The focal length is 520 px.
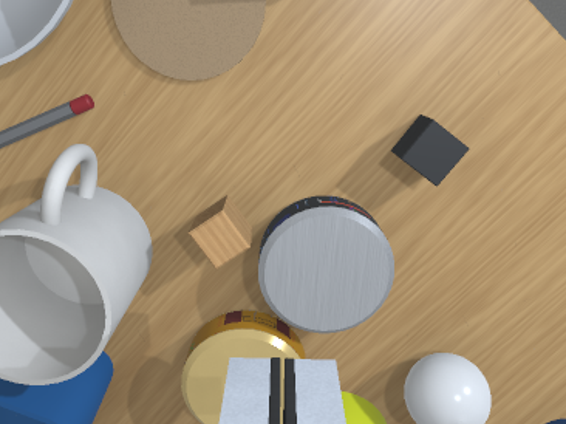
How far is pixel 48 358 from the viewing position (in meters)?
0.292

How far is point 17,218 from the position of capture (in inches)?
10.48

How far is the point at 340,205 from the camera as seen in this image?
0.319 meters

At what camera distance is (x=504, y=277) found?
1.183 ft

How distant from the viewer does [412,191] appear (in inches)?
13.46

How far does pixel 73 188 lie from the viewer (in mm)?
328

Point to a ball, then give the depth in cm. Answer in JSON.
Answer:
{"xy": [447, 396], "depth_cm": 32.9}

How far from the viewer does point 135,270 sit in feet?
1.009

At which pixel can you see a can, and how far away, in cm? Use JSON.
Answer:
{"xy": [325, 265], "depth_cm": 31.8}

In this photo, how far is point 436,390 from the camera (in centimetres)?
33.2

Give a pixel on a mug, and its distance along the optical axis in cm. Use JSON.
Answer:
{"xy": [40, 287], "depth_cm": 34.8}

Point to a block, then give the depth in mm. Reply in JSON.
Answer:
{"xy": [221, 232], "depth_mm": 307}

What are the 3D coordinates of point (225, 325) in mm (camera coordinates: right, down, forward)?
(-39, 75, 342)

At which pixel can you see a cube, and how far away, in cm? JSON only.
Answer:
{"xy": [430, 149], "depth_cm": 30.5}
